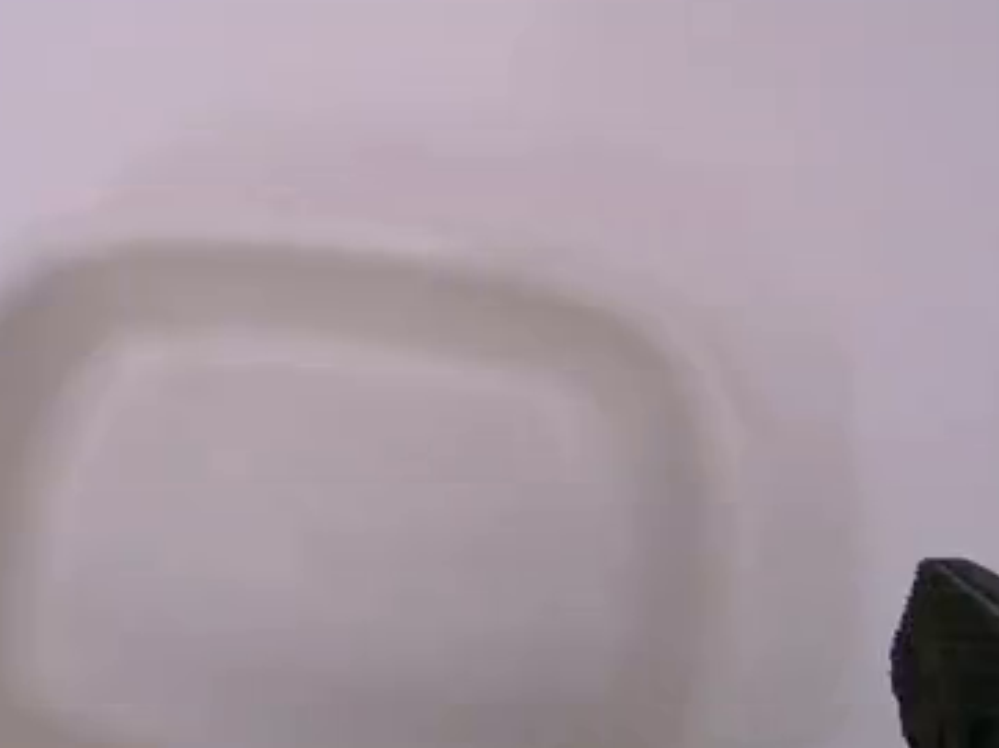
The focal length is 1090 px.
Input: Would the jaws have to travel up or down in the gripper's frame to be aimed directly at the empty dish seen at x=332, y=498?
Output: Down
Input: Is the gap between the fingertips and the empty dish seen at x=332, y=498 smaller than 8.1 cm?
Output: No
